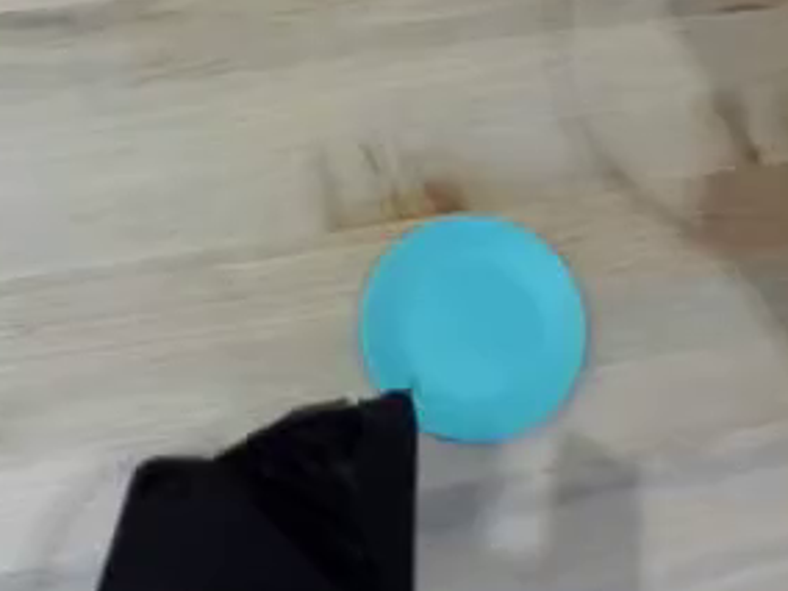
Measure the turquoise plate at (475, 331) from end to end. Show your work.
True span ≈ 11.6 cm
Edge pixels: (359, 328), (586, 328)
Span in the image = 586 − 359 = 227 px
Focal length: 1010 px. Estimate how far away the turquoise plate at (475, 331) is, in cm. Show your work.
Distance from the camera = focal length × true span / span in the image = 1010 × 11.6 / 227 = 51.6 cm
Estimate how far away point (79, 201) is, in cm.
50.3
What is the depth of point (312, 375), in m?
0.504
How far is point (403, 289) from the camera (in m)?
0.510
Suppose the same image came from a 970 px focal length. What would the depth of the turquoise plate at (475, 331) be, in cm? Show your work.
Distance from the camera = focal length × true span / span in the image = 970 × 11.6 / 227 = 49.6 cm
